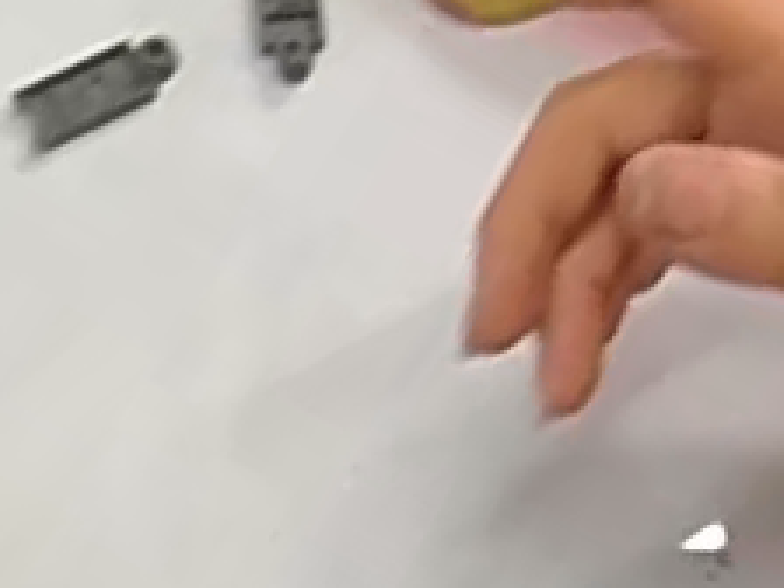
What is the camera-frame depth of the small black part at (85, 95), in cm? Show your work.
Edge pixels: (20, 127), (176, 51)
Real size across the view: about 3.8 cm
Apparent size = sqrt((176 - 20)^2 + (127 - 51)^2) = 174 px
Focal length: about 1940 px
Depth = focal length * real size / apparent size = 1940 * 3.8 / 174 = 42.4 cm
